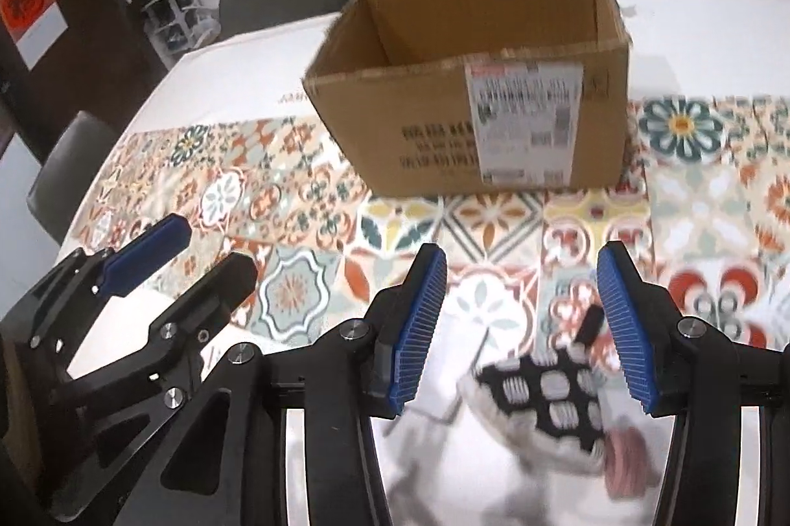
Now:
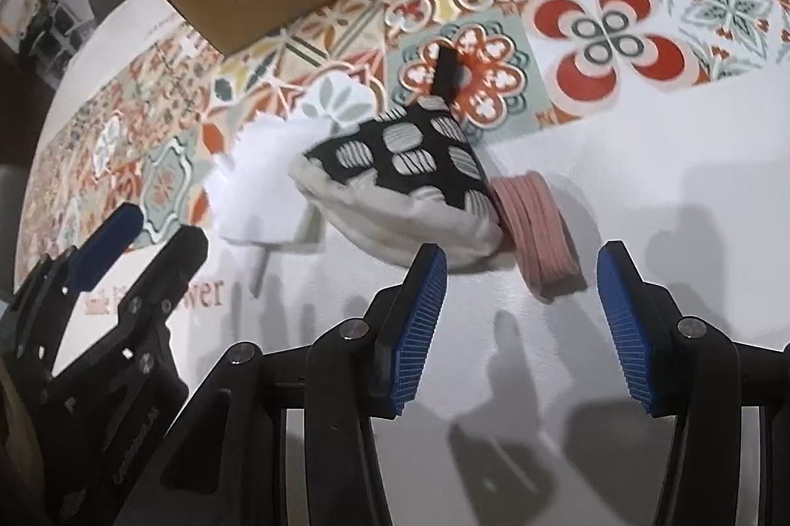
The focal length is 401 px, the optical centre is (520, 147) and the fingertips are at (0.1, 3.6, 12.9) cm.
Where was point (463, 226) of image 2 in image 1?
[587, 464]
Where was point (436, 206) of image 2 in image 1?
[574, 451]
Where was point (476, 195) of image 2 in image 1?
[598, 442]
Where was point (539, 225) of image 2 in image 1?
[632, 469]
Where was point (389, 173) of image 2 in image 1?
[546, 422]
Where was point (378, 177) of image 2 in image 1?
[537, 422]
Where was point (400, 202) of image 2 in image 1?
[551, 444]
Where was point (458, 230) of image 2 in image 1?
[583, 466]
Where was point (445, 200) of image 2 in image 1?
[580, 446]
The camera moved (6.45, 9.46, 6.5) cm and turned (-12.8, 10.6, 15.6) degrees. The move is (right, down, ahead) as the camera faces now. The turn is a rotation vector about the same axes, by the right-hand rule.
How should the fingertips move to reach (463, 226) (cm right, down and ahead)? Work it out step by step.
Match in image 1: (587, 464)
Lens distortion: too large to triangulate
Depth ≈ 15.0 cm
Right of the camera = (x - centre x) · depth / focal length = (463 - 520) · 15.0 / 401 = -2.1 cm
Down from the camera = (y - centre y) · depth / focal length = (226 - 147) · 15.0 / 401 = 3.0 cm
Offset = (right, down, depth) - fingertips = (-2.1, 3.0, 15.0) - (0.1, 3.6, 12.9) = (-2.2, -0.6, 2.1) cm
Between the fingers? no
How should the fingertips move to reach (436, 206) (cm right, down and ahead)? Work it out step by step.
Match in image 1: (574, 451)
Lens distortion: too large to triangulate
Depth ≈ 14.8 cm
Right of the camera ≈ -3.2 cm
Down from the camera ≈ 2.3 cm
Offset = (right, down, depth) - fingertips = (-3.2, 2.3, 14.8) - (0.1, 3.6, 12.9) = (-3.3, -1.3, 1.9) cm
Between the fingers? no
